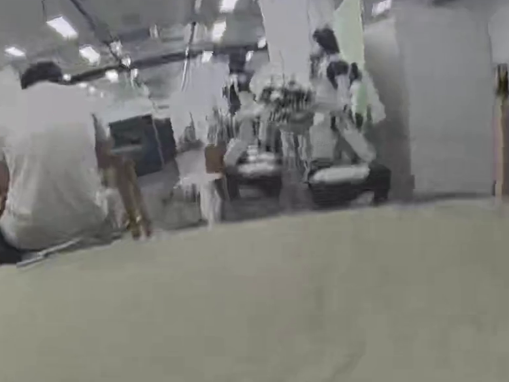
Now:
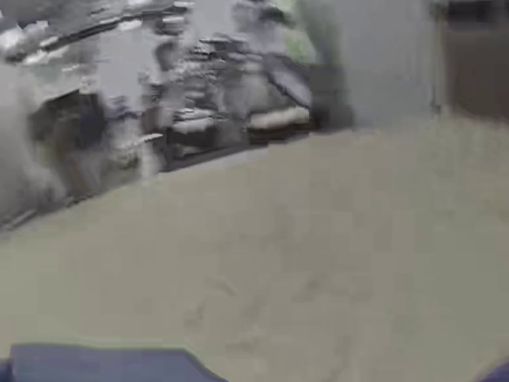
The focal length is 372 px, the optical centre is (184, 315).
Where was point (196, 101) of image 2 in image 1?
[263, 143]
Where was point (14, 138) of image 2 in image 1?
[80, 161]
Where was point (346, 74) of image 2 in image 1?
[409, 137]
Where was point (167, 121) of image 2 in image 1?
[232, 161]
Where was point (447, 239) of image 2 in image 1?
[472, 341]
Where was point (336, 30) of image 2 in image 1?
[402, 90]
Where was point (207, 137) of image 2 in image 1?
[270, 182]
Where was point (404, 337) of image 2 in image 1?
out of view
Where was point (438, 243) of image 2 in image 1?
[462, 344]
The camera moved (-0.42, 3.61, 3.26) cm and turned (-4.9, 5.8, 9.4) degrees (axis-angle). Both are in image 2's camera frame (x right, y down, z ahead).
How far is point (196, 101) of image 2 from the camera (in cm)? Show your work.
Same point in image 1: (263, 143)
Lens distortion: too large to triangulate
Estimated depth ≈ 349.3 cm
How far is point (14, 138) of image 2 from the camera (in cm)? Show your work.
Same point in image 1: (80, 161)
Lens distortion: too large to triangulate
Estimated depth ≈ 119.6 cm
